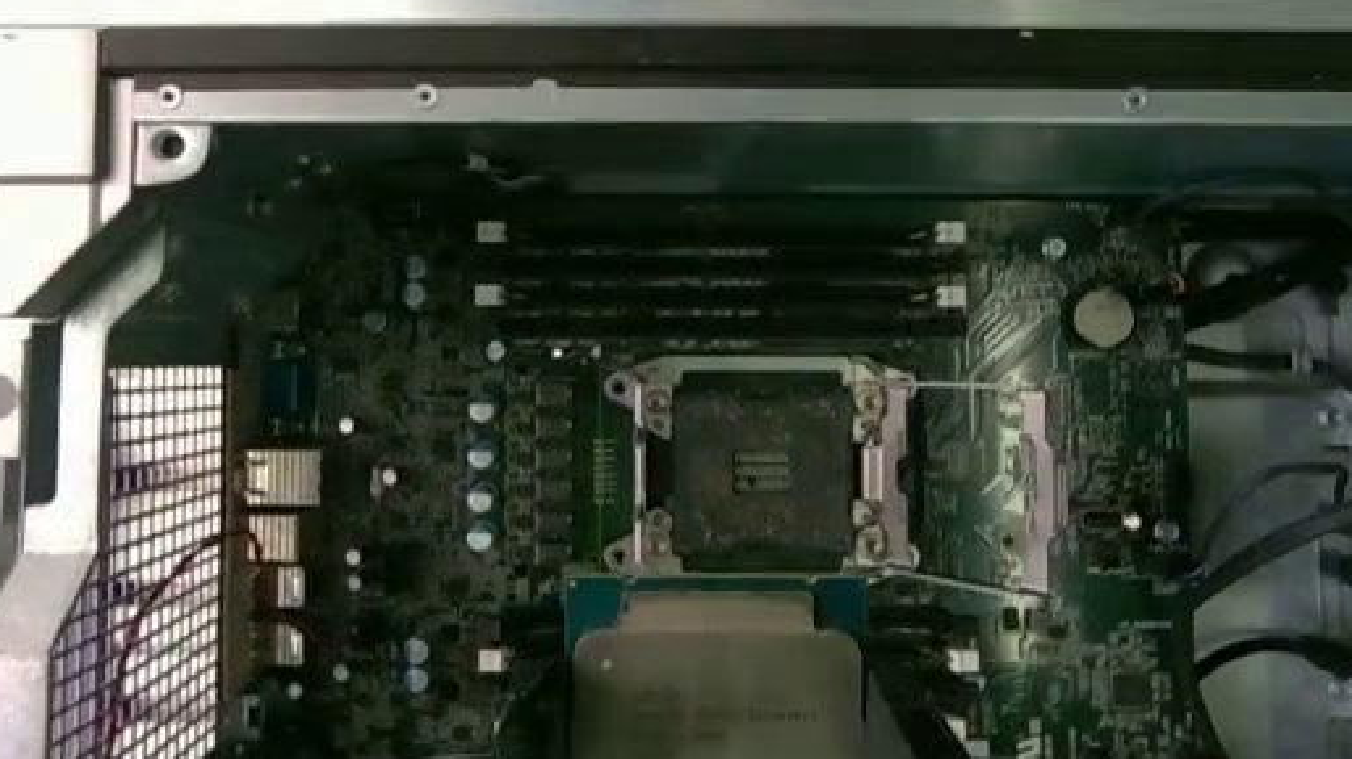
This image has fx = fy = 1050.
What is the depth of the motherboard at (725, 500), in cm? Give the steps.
True span ≈ 30.2 cm
Endpoints: (246, 492), (1186, 508)
Span in the image = √((1186 − 246)² + (508 − 492)²) = 940 px
Distance from the camera = focal length × true span ÷ span in the image = 1050 × 30.2 ÷ 940 = 33.7 cm
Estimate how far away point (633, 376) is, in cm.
34.4
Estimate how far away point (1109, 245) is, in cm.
35.0
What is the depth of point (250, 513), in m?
0.314
